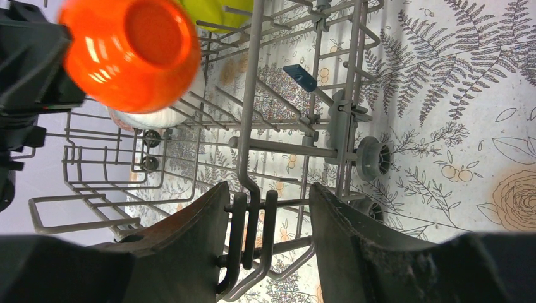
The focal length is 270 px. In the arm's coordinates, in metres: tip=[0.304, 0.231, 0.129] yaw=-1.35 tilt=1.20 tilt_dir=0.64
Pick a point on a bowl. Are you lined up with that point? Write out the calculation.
Bowl: pixel (133, 56)
Spot straight below the gripper: (374, 190)
Offset right in the picture ≈ -0.086 m
Offset up in the picture ≈ 0.092 m
Picture right, in the arm's axes = (cos(yaw), sin(yaw)) = (cos(-1.35), sin(-1.35)) = (0.219, -0.976)
Picture up, in the arm's axes = (-sin(yaw), cos(yaw)) = (0.976, 0.219)
Move = offset right × picture right + offset up × picture up = -0.086 × (0.219, -0.976) + 0.092 × (0.976, 0.219) = (0.071, 0.104) m
Goal = tip + move = (0.304, 0.231) + (0.071, 0.104) = (0.375, 0.335) m
Length of the move = √(0.071² + 0.104²) = 0.126 m
Lined up (within 0.02 m)? 0.126 ≥ 0.02, so no
